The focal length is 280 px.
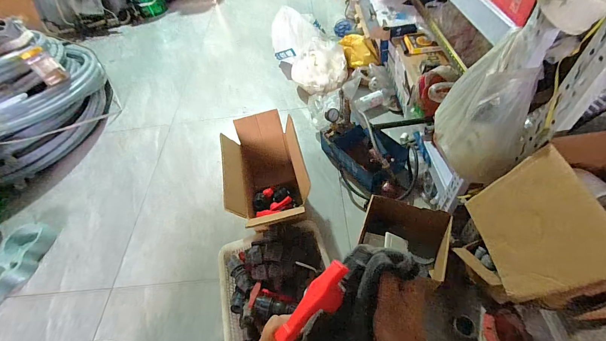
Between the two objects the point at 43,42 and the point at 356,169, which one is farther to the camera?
the point at 43,42

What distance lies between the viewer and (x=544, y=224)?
46.4cm

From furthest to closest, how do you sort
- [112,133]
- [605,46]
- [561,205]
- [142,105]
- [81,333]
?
[142,105] → [112,133] → [81,333] → [561,205] → [605,46]

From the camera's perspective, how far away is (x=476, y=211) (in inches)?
22.70

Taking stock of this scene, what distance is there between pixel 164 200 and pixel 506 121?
1160mm

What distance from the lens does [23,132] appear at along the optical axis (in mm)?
1231

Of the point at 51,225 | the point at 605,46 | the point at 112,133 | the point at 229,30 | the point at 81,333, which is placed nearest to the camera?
the point at 605,46

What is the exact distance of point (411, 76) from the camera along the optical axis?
1.047m

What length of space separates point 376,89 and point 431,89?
0.478 m

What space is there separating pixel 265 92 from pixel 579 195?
52.46 inches

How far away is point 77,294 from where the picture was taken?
91.9 cm

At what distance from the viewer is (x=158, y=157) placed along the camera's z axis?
1.313 meters

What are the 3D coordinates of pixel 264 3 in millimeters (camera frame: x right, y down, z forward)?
(-324, -1413, 2378)

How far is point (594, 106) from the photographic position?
512 mm

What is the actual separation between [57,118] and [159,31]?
4.388 feet

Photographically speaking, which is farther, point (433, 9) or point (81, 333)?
point (433, 9)

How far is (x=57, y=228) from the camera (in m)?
1.068

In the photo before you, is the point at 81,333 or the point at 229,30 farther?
the point at 229,30

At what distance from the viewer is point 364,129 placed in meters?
1.013

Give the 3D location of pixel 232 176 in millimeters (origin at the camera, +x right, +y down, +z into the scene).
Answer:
(-217, 19, 861)

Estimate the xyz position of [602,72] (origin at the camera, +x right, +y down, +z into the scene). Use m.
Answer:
(0.423, -0.138, 0.396)

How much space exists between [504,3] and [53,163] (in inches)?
70.20

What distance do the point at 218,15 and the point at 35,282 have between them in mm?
2254
